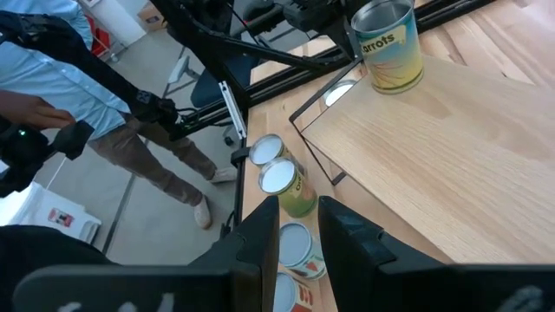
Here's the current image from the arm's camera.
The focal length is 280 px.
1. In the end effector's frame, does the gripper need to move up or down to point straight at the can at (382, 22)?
up
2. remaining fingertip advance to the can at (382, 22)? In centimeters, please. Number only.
26.7
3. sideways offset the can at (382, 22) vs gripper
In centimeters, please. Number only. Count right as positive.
+11.6
